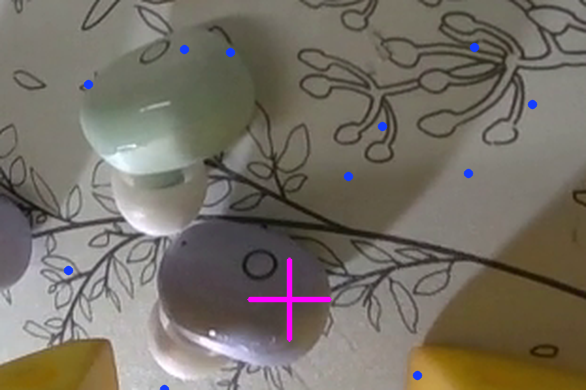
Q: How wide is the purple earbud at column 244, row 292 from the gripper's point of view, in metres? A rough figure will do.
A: 0.02 m.
